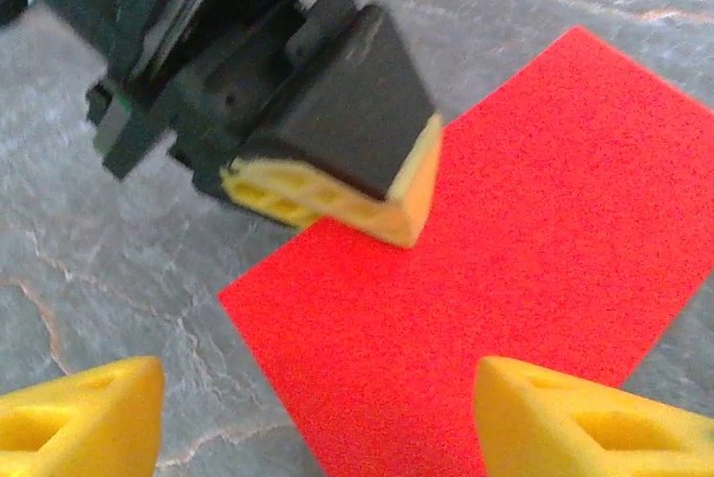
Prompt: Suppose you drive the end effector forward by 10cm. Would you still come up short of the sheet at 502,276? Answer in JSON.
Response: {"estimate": false}

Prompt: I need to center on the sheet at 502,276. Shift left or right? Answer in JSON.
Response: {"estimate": "right"}

